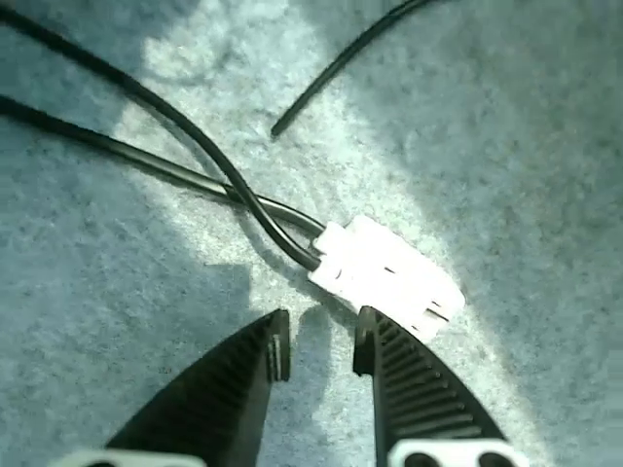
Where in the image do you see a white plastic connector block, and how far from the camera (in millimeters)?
[389,273], 160 millimeters

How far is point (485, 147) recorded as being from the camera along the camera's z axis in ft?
0.527

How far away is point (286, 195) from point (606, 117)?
0.119 metres

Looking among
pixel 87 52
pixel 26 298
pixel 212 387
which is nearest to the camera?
pixel 212 387

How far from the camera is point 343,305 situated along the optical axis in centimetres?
18.1

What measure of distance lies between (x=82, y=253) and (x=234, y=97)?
0.083m

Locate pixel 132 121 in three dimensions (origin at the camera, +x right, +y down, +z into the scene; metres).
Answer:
(-0.065, -0.039, 0.152)

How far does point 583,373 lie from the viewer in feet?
0.650

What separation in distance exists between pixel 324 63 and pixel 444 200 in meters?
0.067

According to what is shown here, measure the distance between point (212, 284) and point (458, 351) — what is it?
0.109 meters

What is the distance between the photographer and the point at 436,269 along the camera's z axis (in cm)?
17.0

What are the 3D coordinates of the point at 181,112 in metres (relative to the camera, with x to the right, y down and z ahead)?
(-0.049, -0.042, 0.151)

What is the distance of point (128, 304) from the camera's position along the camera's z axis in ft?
0.577

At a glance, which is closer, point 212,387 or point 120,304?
point 212,387

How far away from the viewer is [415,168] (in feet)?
0.531

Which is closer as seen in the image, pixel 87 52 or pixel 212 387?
pixel 212 387

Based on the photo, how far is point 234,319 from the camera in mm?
181

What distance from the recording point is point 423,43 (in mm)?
147
